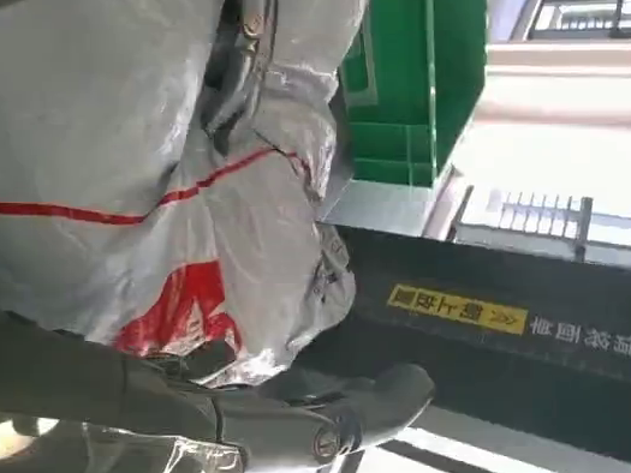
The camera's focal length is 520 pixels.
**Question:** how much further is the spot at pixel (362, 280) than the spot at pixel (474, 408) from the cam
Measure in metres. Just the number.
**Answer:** 0.093

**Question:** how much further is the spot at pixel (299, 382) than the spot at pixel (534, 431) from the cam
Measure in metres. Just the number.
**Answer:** 0.061

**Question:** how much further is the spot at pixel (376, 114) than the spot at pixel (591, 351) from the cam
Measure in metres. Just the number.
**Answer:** 0.265

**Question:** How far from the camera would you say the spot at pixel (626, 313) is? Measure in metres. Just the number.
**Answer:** 0.327

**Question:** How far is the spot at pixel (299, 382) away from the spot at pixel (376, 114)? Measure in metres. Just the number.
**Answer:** 0.337

